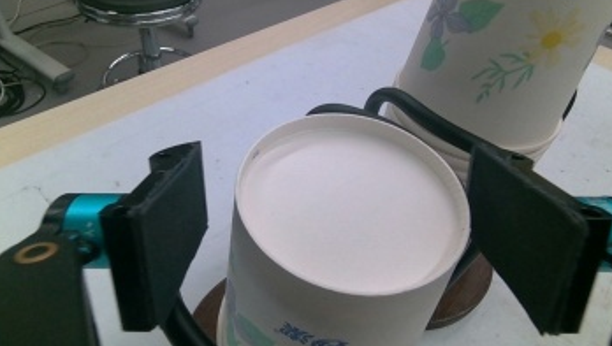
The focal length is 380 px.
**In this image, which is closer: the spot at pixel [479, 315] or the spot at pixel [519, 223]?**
the spot at pixel [519, 223]

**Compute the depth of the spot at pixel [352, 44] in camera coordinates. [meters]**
0.428m

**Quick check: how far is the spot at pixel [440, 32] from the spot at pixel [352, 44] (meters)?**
0.301m

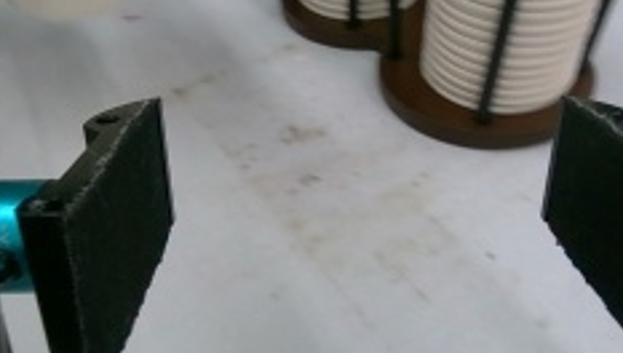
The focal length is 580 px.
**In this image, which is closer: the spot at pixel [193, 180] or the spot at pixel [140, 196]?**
the spot at pixel [140, 196]

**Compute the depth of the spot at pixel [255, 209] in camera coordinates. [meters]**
0.247m

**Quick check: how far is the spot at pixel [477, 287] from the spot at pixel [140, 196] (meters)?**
0.153m

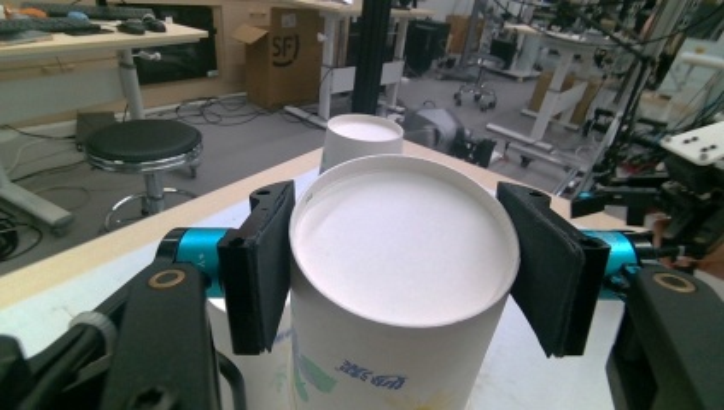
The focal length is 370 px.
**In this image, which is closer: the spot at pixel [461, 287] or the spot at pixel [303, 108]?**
the spot at pixel [461, 287]

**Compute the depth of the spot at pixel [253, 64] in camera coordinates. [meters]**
2.572m

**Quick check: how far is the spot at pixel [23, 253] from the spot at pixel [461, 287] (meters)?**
1.641m

